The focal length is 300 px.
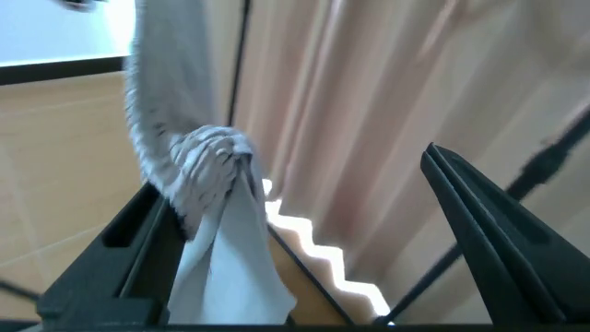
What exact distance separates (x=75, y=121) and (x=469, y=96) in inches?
61.26

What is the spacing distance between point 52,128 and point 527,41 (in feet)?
5.444

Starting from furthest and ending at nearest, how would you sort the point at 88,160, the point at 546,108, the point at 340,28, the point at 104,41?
the point at 104,41 > the point at 88,160 > the point at 340,28 > the point at 546,108

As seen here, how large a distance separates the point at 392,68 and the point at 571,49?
0.998 ft

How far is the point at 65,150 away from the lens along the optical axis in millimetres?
1231

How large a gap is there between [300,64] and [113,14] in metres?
1.297

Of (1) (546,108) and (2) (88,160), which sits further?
(2) (88,160)

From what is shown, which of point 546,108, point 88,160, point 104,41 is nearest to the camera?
point 546,108

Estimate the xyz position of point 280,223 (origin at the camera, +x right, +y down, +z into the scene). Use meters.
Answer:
(-0.046, 0.217, 1.168)

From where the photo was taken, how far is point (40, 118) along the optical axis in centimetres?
132.7

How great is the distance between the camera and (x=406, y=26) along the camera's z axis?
2.088 ft

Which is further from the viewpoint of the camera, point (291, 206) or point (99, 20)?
point (99, 20)

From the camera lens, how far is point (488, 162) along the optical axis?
25.43 inches

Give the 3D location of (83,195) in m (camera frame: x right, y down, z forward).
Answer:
(-0.770, 0.101, 1.102)

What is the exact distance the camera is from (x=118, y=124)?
1405mm

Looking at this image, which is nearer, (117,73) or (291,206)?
(291,206)

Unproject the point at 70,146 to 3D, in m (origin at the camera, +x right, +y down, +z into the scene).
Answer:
(-0.931, -0.090, 1.253)

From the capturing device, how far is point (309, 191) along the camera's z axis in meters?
1.058

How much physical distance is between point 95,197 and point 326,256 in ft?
2.876

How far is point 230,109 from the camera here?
1166 mm

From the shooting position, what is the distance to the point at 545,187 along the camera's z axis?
0.592 meters

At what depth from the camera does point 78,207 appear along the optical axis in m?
1.063

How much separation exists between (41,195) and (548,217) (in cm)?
149.0
